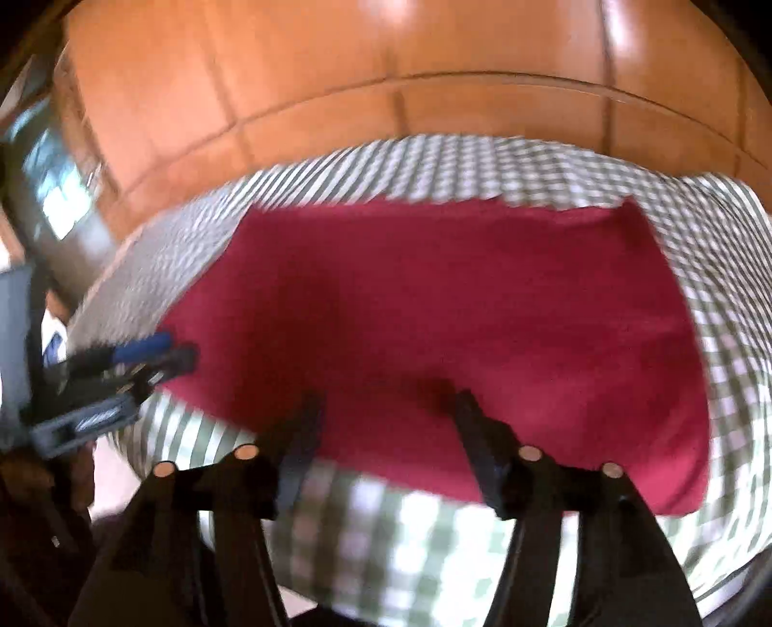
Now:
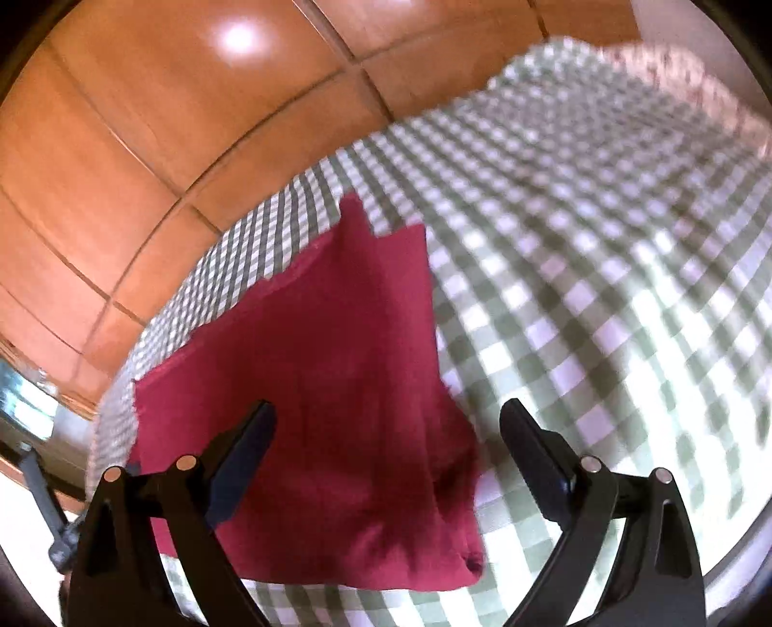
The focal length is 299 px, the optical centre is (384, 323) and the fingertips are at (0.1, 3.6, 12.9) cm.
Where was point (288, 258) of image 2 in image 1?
[515, 196]
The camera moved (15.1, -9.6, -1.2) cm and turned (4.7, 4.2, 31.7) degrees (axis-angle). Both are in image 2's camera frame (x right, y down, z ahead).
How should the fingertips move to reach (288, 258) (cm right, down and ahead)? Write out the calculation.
In image 1: (515, 196)
Lens distortion: too large to triangulate
Estimated depth: about 33.5 cm
Right of the camera: about -11.3 cm
Down from the camera: about -7.7 cm
From the fingertips = (right, down, depth) - fingertips = (-11.3, -7.7, 33.5) - (0.1, 3.6, 12.9) = (-11.4, -11.3, 20.6) cm
Between the fingers? no
